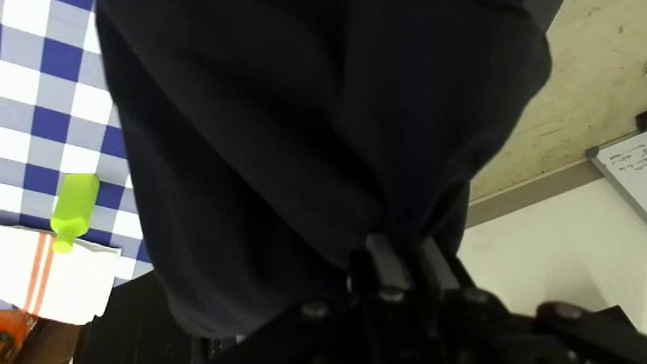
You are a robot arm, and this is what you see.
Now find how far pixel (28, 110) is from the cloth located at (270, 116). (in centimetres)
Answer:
55.2 centimetres
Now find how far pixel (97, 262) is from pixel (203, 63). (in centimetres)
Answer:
64.8 centimetres
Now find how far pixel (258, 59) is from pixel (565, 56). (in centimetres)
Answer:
146.6 centimetres
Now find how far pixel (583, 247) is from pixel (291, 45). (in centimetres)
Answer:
147.9 centimetres
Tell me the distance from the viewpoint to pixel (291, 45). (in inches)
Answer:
6.9 inches
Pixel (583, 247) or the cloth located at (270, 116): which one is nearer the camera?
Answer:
The cloth located at (270, 116)
